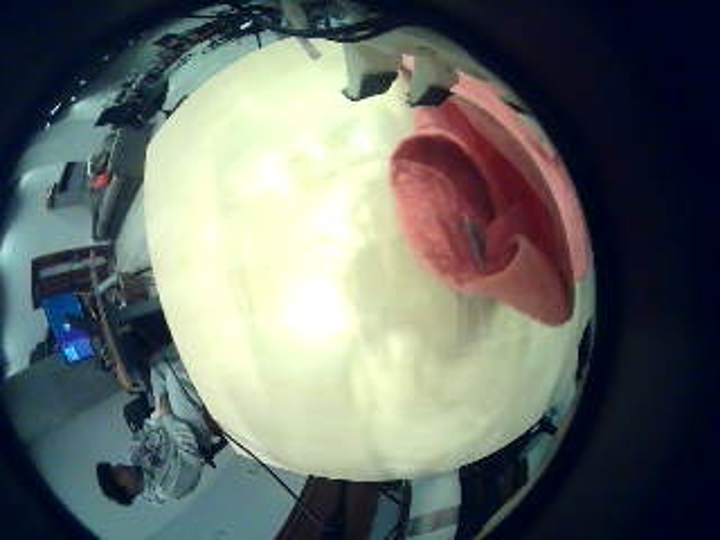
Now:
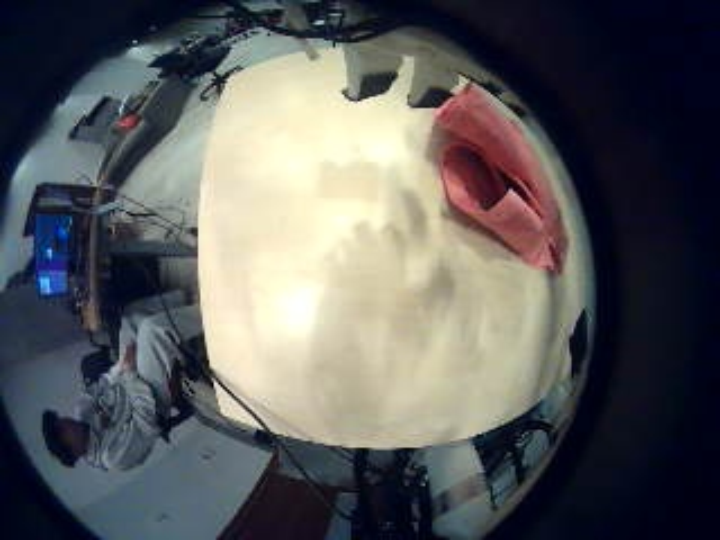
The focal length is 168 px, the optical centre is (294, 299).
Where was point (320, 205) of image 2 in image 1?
[234, 319]
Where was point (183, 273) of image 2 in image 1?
hidden
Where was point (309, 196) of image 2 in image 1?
[224, 311]
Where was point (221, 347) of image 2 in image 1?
[217, 413]
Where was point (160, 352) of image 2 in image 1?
[189, 392]
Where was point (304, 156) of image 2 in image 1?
[209, 265]
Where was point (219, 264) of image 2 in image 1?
[192, 360]
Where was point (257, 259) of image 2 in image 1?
[212, 361]
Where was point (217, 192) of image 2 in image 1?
[168, 300]
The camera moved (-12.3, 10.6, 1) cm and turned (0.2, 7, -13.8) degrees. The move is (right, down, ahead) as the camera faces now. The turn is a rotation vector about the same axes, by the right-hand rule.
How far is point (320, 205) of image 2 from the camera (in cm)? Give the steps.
Same point in image 1: (234, 319)
Lens distortion: too large to triangulate
Depth ≈ 16.7 cm
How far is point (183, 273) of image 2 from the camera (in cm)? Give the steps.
Same point in image 1: hidden, so can't triangulate
Depth ≈ 126.1 cm
